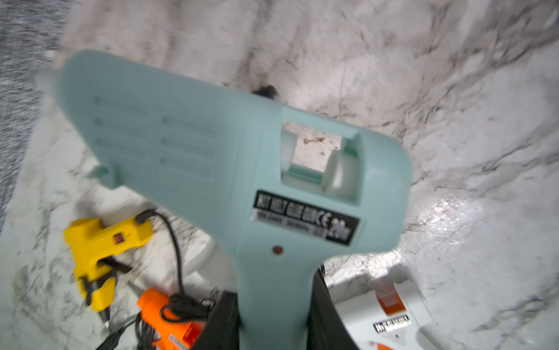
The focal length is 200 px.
sensor-to-point at [286, 78] distance:
17.2 cm
the point at [94, 219] depth value:
24.6 cm
sensor-to-point at [271, 30] distance:
16.8 cm
measured depth of the point at [436, 54]:
14.5 cm
the point at [385, 85] distance from viewpoint:
15.6 cm
nearest pick (the point at [101, 325], the point at [418, 267]):
the point at [418, 267]
straight-line distance the point at [286, 78] to the point at [101, 325]:
41.6 cm
